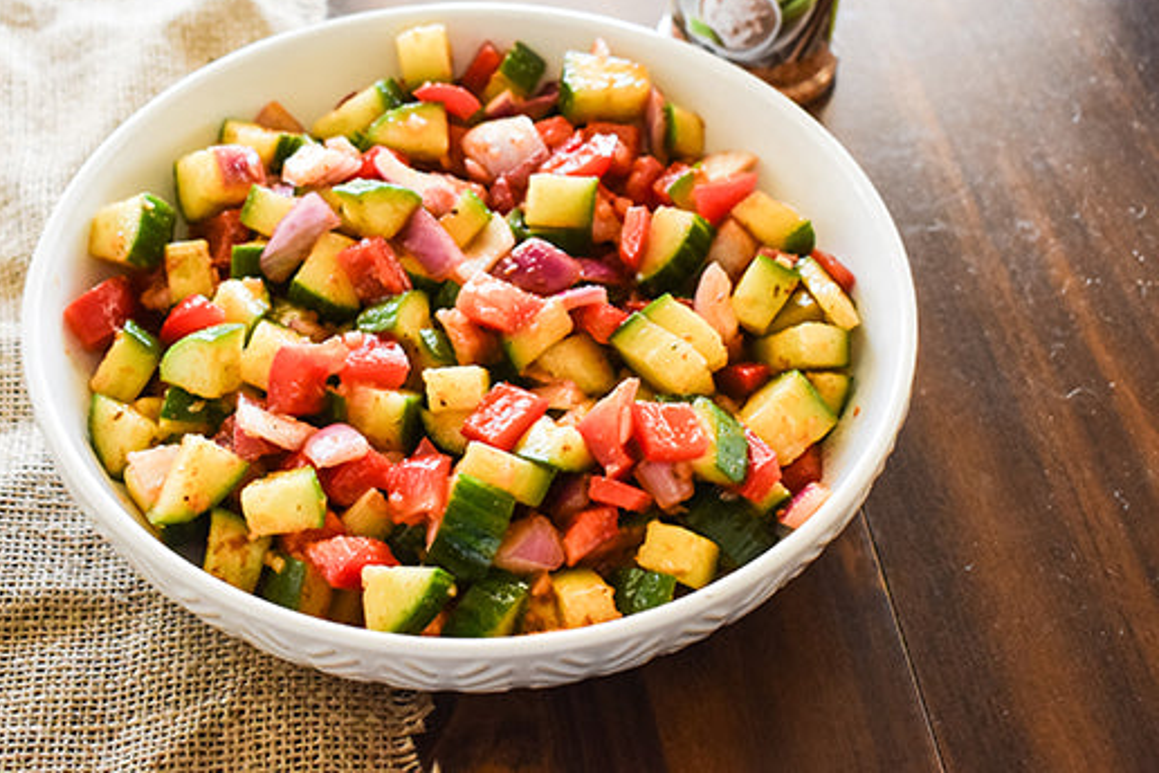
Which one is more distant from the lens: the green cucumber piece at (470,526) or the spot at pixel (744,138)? The spot at pixel (744,138).
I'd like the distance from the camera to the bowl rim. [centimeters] 52.2 cm.
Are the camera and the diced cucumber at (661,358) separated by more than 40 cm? Yes.
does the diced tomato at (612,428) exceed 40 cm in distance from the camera Yes.
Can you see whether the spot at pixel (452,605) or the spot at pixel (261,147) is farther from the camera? The spot at pixel (261,147).
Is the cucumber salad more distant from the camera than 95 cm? No.
